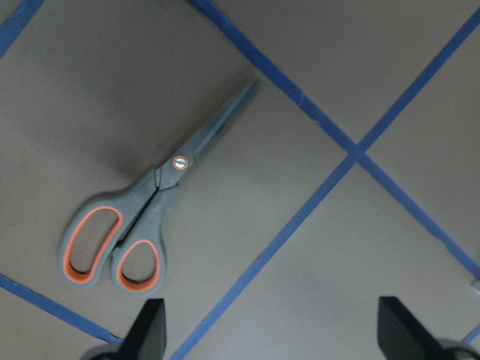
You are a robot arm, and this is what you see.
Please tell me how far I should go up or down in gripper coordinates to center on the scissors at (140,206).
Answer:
It's 0.030 m up in the gripper's frame.
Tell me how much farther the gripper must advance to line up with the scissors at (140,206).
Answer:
0.091 m.
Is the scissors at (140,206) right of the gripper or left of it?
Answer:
Pretty sure it's left.
